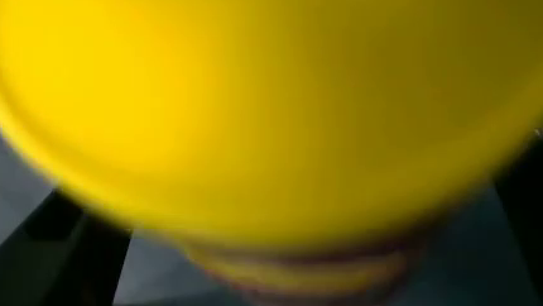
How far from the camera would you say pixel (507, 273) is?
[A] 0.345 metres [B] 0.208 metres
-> B
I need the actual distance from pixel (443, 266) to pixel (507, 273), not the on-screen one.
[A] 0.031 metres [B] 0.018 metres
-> A
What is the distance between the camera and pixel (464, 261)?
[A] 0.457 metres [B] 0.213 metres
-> B
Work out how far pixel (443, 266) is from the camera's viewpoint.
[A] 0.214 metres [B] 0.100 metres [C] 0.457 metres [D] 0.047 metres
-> A
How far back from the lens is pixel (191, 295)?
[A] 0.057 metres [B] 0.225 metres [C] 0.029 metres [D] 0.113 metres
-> B
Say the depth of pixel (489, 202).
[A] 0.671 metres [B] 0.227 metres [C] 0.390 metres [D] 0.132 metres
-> B
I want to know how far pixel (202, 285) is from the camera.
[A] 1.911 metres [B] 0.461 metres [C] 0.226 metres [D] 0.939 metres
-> C
